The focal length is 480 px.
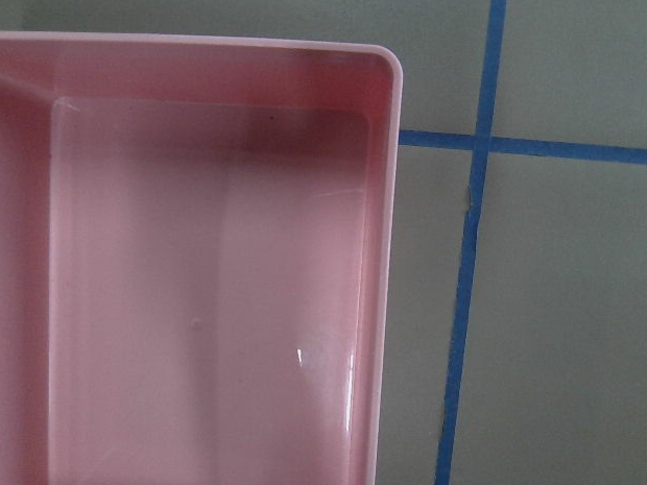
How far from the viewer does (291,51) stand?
229mm

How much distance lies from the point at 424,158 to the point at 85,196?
0.781ft

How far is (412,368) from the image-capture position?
33.8 centimetres

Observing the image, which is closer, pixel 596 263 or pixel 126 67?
pixel 126 67

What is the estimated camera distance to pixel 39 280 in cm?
34.3

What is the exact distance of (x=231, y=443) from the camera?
13.78 inches

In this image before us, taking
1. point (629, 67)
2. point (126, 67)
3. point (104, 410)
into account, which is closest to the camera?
point (126, 67)

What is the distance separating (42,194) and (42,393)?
144 millimetres

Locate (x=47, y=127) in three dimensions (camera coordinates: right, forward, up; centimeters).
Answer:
(-19.3, 33.5, 8.0)

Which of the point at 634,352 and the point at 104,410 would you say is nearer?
the point at 634,352

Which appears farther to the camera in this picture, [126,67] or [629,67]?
[629,67]

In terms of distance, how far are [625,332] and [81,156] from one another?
0.393 meters

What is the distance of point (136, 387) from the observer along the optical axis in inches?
13.79

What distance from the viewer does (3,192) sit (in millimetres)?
313

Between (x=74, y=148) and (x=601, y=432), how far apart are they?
16.41 inches

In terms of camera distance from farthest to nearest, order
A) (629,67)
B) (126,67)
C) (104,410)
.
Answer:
(104,410)
(629,67)
(126,67)

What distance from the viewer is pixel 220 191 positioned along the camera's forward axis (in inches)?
13.13

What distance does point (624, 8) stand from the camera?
30.9 cm

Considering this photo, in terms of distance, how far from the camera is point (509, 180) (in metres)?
0.323

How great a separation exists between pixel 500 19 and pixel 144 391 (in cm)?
35.5

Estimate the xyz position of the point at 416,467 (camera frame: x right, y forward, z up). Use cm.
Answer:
(6.6, 34.5, -16.0)

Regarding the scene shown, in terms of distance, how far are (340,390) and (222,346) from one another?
89 mm

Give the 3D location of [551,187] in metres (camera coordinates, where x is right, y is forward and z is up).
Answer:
(0.152, 0.322, 0.037)
